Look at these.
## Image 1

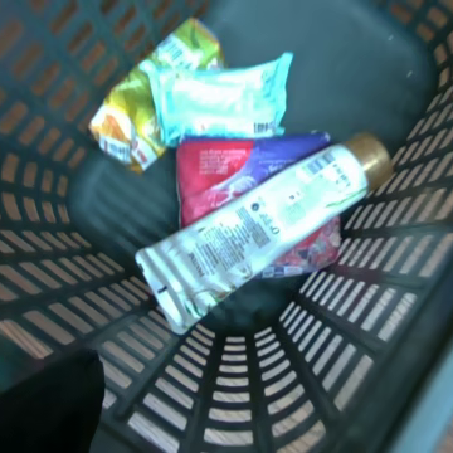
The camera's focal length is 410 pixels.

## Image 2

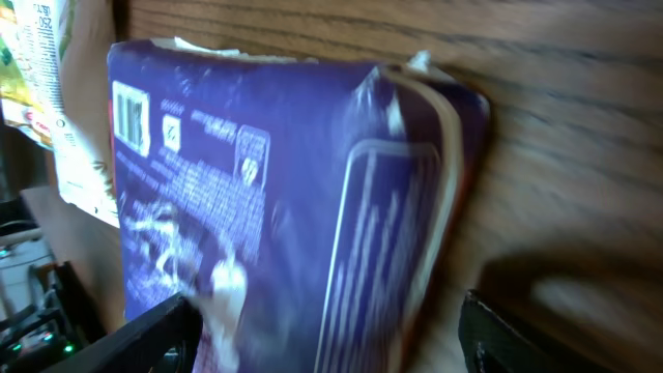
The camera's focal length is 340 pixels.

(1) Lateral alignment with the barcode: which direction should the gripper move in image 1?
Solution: right
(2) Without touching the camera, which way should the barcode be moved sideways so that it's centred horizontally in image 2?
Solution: right
